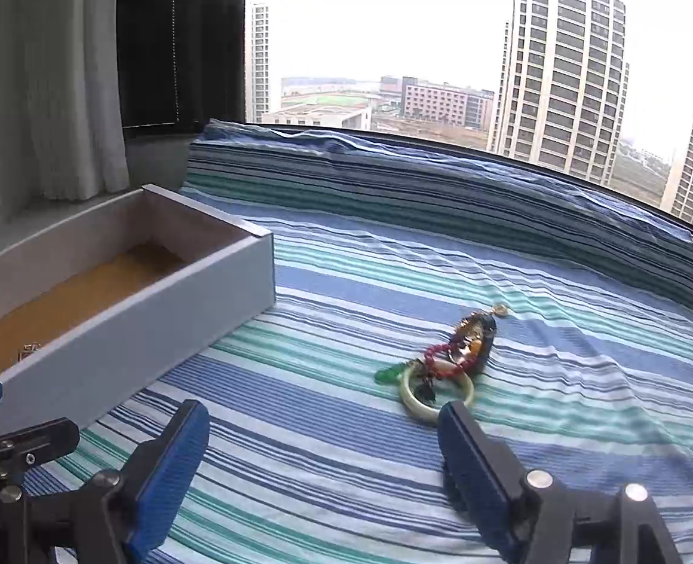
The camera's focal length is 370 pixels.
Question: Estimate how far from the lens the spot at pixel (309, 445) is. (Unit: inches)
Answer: around 11.8 in

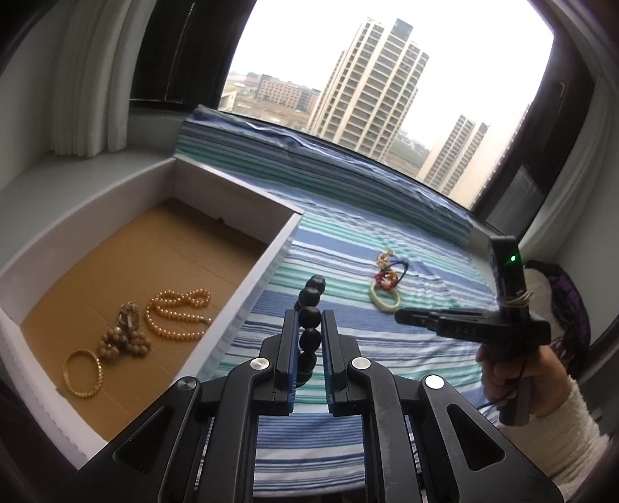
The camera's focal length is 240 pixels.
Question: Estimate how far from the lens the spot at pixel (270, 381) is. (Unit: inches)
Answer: around 2.9 in

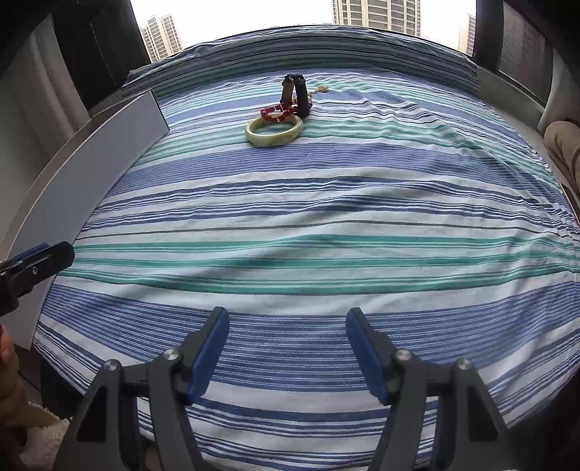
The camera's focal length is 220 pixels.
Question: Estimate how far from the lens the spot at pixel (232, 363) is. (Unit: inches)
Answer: around 5.3 in

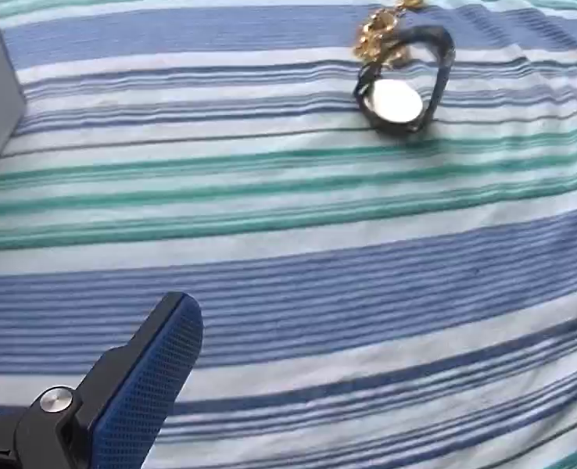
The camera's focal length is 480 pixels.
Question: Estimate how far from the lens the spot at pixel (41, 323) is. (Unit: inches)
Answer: around 8.7 in

